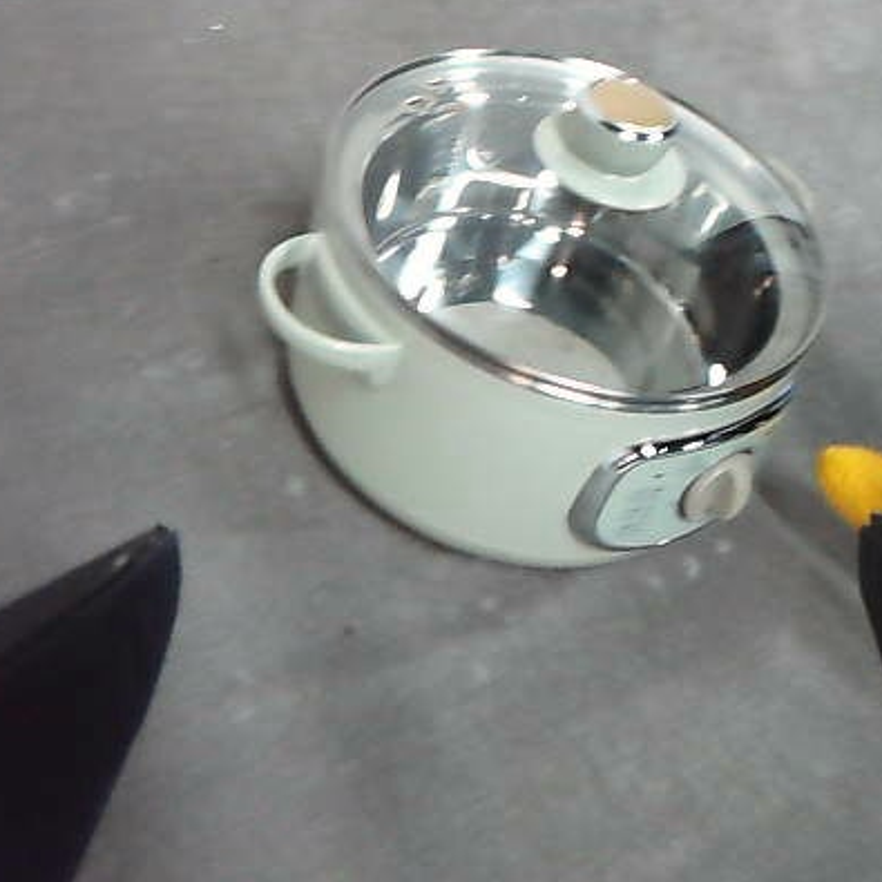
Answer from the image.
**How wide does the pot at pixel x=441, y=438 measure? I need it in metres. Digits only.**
0.217

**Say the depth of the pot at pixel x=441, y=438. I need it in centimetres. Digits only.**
41.5

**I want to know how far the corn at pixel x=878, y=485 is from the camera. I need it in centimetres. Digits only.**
49.7

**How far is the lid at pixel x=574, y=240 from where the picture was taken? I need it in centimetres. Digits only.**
55.9

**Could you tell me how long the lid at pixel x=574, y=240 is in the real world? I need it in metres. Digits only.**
0.231

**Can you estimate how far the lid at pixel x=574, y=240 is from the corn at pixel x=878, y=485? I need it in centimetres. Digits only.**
20.3

